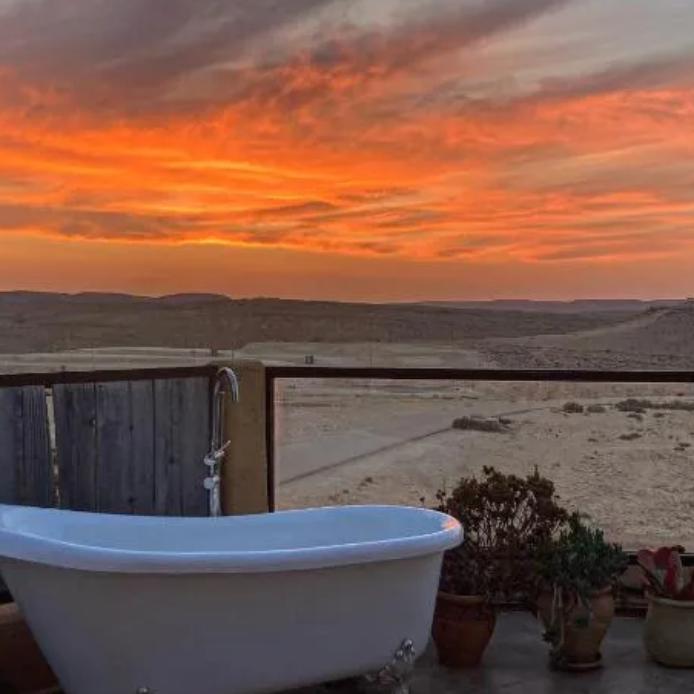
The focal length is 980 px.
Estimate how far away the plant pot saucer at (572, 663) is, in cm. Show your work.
Edges: (548, 663), (602, 663)
Real size ≈ 18.7 cm
Apparent size = 602 − 548 = 54 px
Depth = focal length × real size / apparent size = 980 × 18.7 / 54 = 339.4 cm
